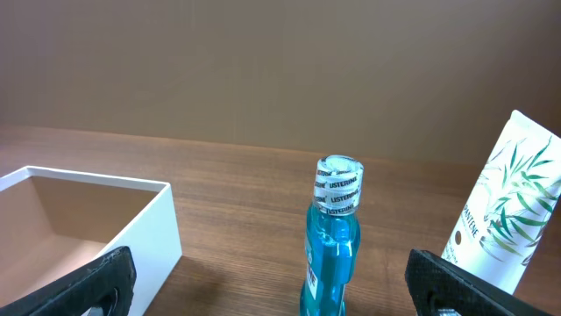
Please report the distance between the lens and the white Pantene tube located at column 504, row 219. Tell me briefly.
15.4 centimeters.
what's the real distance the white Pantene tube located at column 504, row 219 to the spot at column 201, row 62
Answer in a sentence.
The distance is about 55.8 centimeters.
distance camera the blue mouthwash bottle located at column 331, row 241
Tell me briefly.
About 18.3 centimeters from the camera.
